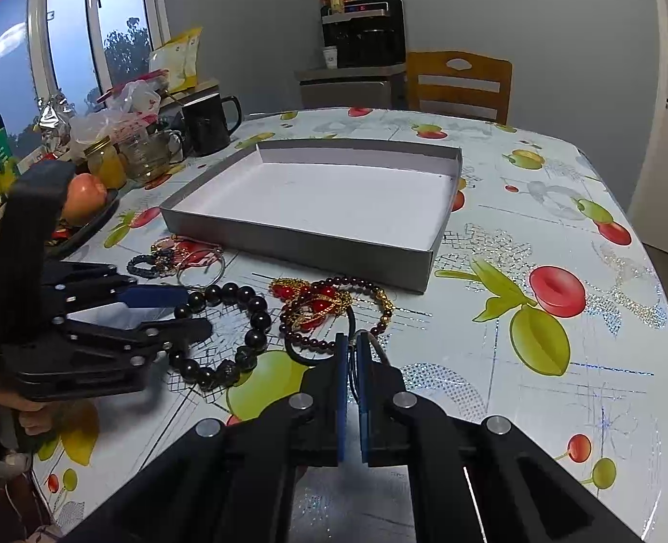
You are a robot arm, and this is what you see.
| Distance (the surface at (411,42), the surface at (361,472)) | 59.2in. |
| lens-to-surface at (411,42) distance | 40.5in. |
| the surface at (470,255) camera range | 8.6in. |
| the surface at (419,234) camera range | 9.5in. |
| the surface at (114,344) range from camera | 5.0in. |
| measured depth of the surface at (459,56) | 33.0in. |
